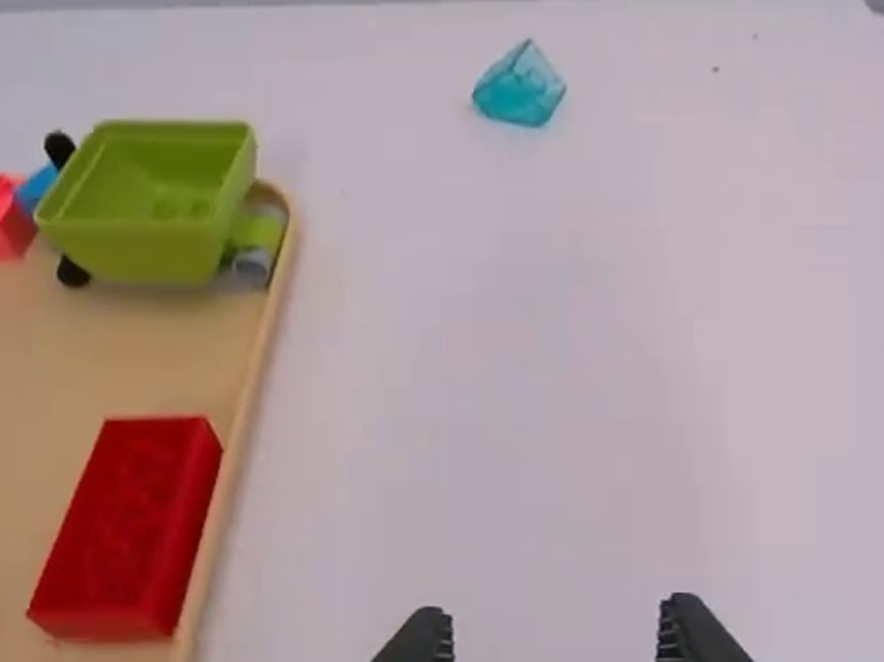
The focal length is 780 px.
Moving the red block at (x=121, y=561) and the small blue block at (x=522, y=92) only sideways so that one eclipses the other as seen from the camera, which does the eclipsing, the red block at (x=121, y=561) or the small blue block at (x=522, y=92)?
the red block
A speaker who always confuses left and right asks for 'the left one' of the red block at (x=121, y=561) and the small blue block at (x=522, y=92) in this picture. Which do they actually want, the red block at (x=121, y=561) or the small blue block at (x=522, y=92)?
the small blue block
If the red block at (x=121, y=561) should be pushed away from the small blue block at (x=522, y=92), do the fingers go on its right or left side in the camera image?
right
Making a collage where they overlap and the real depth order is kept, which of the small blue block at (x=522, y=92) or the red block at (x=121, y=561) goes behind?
the small blue block
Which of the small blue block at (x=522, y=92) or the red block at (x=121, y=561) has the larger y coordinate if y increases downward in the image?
the red block
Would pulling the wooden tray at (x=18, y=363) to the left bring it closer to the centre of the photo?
no
